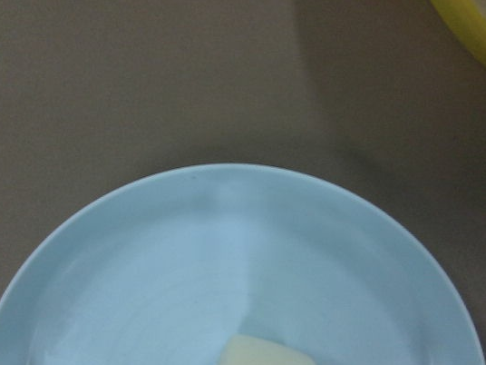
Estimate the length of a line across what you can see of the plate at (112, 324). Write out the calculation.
Real size ≈ 16.0 cm
Opposite edges: (2, 299), (460, 299)
Size in the image = 460 - 2 = 458 px
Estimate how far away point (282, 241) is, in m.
0.164
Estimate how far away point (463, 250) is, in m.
0.167
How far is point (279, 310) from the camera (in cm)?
16.7
